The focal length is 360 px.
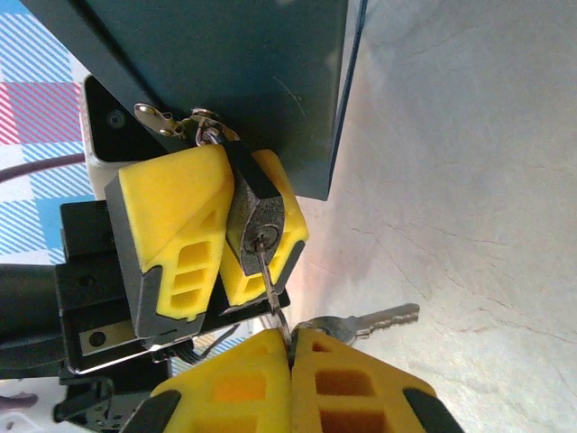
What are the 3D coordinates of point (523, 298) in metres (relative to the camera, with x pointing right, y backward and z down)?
(0.095, -0.140, 0.032)

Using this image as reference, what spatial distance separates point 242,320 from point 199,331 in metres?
0.020

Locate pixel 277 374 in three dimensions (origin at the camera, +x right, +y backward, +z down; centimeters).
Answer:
(-0.1, -6.8, 3.0)

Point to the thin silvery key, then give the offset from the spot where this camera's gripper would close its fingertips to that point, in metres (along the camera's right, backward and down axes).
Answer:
[269, 275], offset (-0.006, -0.014, -0.018)

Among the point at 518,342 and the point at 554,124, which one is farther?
the point at 518,342

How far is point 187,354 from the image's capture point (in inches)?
7.14

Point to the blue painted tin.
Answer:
[234,72]

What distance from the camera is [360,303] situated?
0.271 meters

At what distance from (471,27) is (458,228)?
0.088 meters

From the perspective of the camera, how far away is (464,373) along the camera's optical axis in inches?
6.88

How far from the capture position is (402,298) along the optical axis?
0.714 feet

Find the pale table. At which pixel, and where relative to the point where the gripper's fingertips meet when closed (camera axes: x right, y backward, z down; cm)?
(469,180), offset (8.2, -6.6, -5.2)

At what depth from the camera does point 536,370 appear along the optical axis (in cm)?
13.8

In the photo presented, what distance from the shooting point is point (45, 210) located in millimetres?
572

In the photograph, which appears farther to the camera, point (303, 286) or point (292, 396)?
point (303, 286)

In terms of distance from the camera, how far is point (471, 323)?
16.6 cm

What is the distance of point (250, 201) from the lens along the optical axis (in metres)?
0.095

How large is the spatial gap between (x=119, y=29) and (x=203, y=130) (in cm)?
4.0

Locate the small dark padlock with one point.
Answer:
(258,215)

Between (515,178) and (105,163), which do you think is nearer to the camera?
(515,178)

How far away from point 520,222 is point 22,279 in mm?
243
